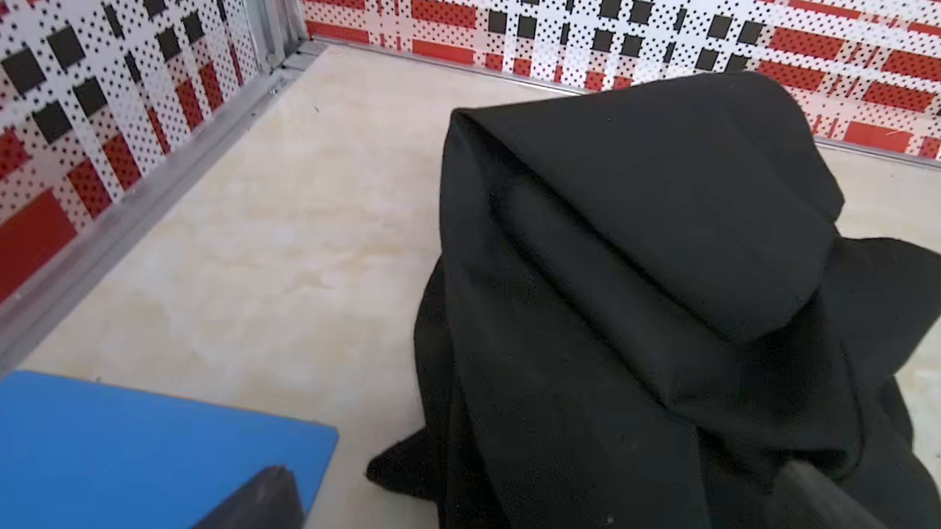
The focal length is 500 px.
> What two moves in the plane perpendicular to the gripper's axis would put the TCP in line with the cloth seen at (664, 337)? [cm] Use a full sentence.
The alignment correction needed for the cloth seen at (664, 337) in the end effector's frame is 6.0 centimeters to the right and 5.5 centimeters down.
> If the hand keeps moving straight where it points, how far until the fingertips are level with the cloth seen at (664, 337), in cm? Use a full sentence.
Along where the gripper points, the separation between its tips and the cloth seen at (664, 337) is 10.9 centimeters.
